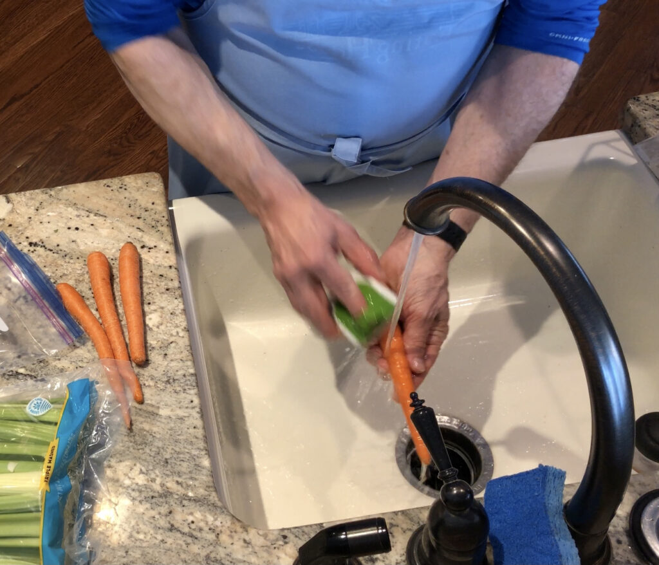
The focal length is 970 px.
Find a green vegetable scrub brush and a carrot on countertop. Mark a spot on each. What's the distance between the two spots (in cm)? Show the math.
Green vegetable scrub brush: pixel (371, 314), depth ~ 107.0 cm
Carrot on countertop: pixel (112, 318), depth ~ 111.1 cm
Gap across the image ~ 29.5 cm
Depth gap = 111.1 - 107.0 = 4.1 cm
Total distance = sqrt(gap across the image**2 + depth gap**2) = sqrt(29.5**2 + 4.1**2) = 29.8 cm
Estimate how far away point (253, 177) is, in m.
1.098
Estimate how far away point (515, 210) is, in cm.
79.6
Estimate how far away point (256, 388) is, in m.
1.284
